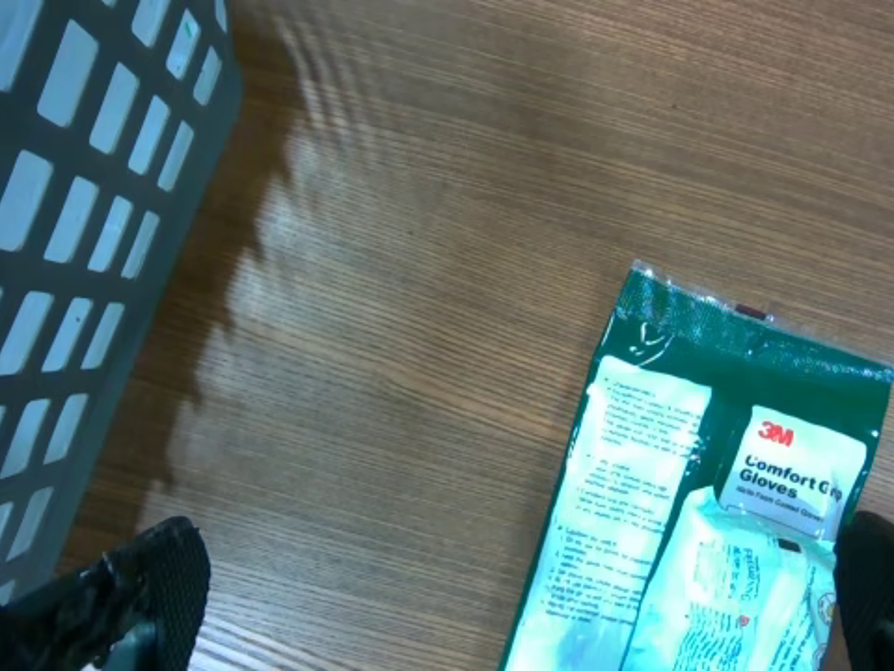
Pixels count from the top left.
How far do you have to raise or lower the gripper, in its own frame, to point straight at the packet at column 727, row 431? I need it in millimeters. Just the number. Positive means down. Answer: 85
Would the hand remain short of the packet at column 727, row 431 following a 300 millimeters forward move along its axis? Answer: No.
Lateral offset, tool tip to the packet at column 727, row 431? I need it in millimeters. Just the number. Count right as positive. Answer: 92
